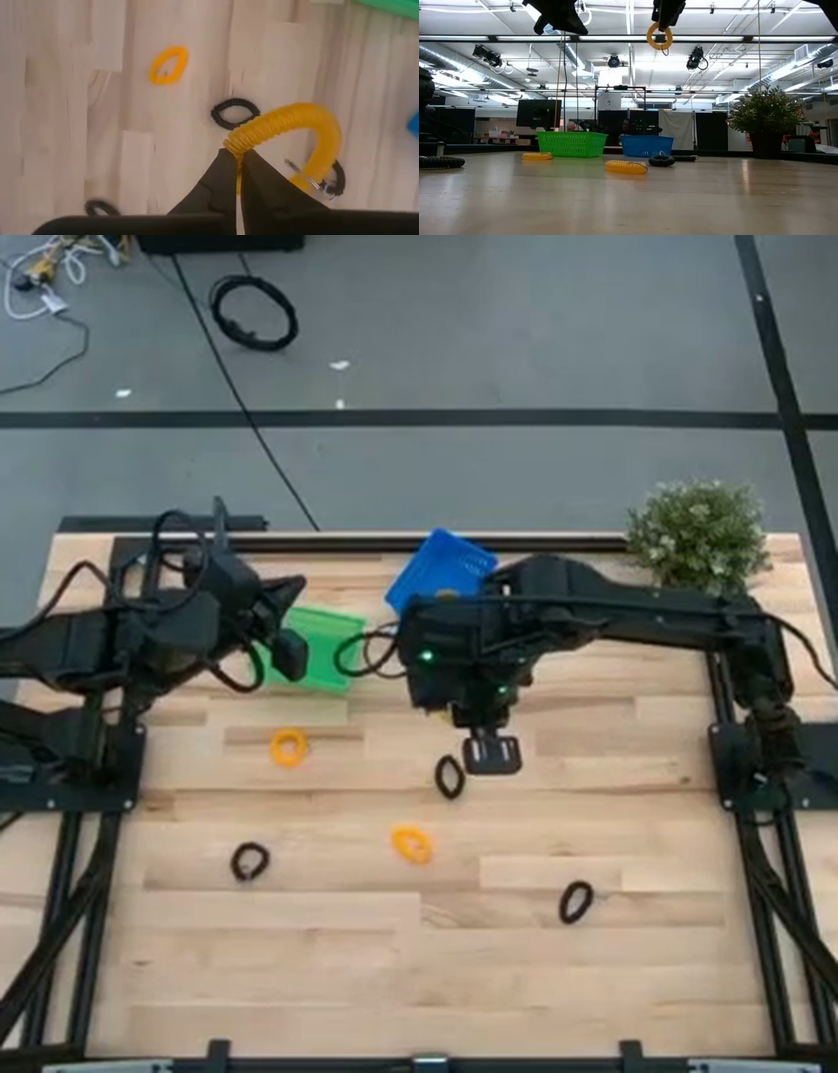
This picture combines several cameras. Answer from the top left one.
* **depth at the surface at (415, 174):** 330 mm.
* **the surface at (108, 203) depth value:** 369 mm.
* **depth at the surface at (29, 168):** 374 mm.
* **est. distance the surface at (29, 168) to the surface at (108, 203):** 127 mm.
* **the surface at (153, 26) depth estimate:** 339 mm.
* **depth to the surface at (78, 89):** 356 mm.
